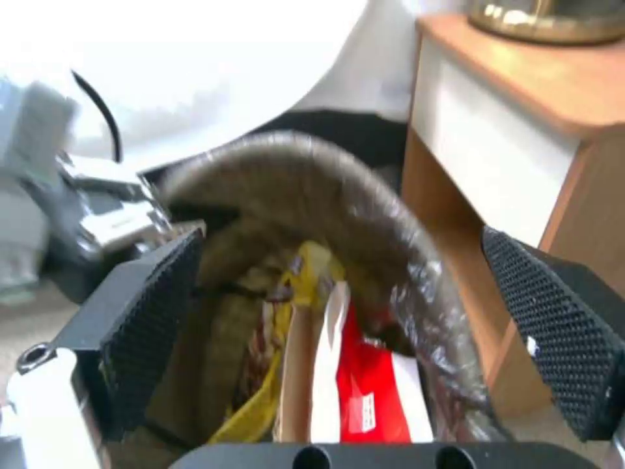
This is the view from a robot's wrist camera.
Input: Compute the depth of the point at (x=193, y=64) in camera coordinates.
Output: 52.2 centimeters
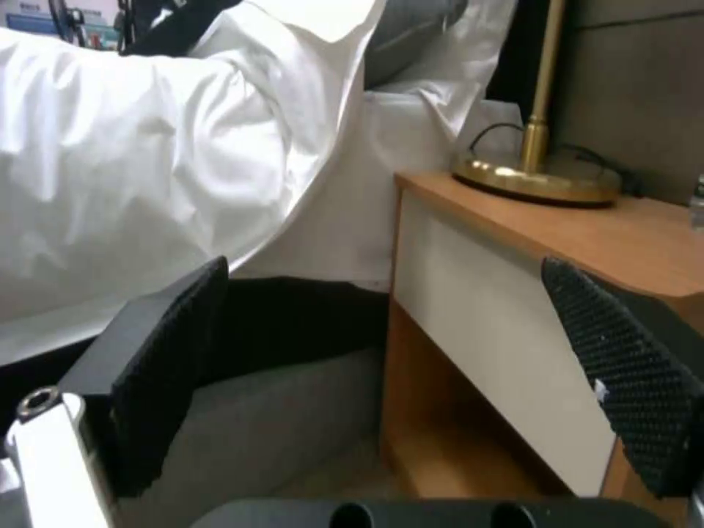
Input: Compute the depth of the point at (x=537, y=294) in camera coordinates.
Output: 36.0 centimeters
